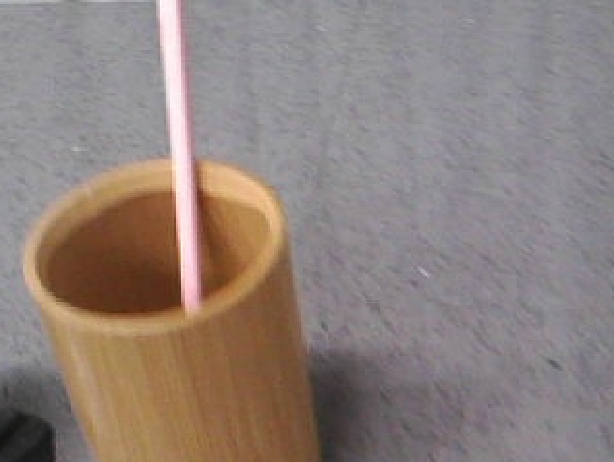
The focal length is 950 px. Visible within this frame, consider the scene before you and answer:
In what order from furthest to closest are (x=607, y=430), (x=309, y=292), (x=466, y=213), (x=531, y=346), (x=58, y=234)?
(x=466, y=213) → (x=309, y=292) → (x=531, y=346) → (x=607, y=430) → (x=58, y=234)

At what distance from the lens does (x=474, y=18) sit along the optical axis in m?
0.660

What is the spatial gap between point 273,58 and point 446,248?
23.2 cm

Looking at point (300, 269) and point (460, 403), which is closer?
point (460, 403)

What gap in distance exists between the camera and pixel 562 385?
40.0cm

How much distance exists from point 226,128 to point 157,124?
0.152ft

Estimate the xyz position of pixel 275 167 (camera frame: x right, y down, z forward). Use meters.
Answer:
(-0.018, -0.037, 0.549)

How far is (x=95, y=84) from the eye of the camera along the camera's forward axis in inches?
25.46

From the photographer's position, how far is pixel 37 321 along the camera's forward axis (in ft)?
1.549

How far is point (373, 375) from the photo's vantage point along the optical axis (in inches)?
16.41

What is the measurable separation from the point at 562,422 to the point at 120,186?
0.200 m

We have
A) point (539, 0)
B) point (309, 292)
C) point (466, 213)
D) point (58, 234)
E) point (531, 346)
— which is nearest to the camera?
point (58, 234)

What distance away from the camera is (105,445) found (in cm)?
31.1

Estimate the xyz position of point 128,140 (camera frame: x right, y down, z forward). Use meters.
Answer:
(-0.110, -0.056, 0.589)

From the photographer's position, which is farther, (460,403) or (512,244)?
(512,244)

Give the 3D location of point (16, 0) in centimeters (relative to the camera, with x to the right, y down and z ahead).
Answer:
(-23.0, -18.3, 76.4)

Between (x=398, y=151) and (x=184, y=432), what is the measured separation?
28.9 cm

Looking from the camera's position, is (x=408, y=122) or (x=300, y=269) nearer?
(x=300, y=269)

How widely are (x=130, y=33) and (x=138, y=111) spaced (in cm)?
11.0

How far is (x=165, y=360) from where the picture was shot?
276 millimetres

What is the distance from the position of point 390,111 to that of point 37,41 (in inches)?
11.23

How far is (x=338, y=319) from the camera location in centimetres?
44.7

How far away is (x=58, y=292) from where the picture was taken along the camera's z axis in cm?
30.2
